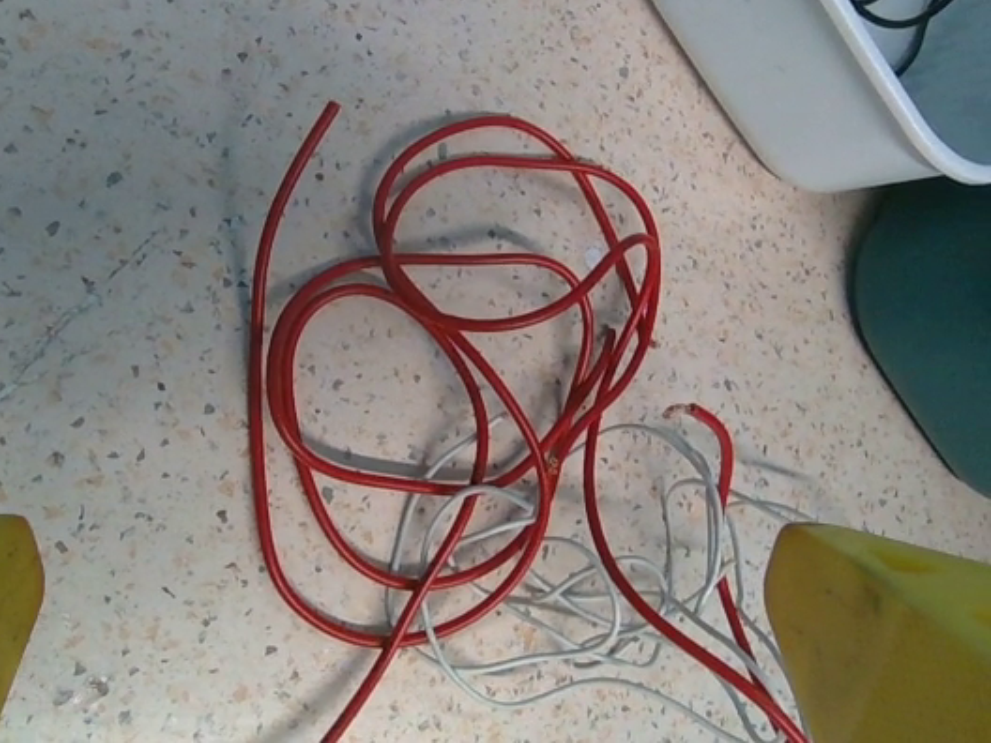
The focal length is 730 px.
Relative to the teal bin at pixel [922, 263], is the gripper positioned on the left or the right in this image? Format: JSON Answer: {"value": "left"}
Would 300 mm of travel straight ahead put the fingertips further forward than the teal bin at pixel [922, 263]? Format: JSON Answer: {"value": true}
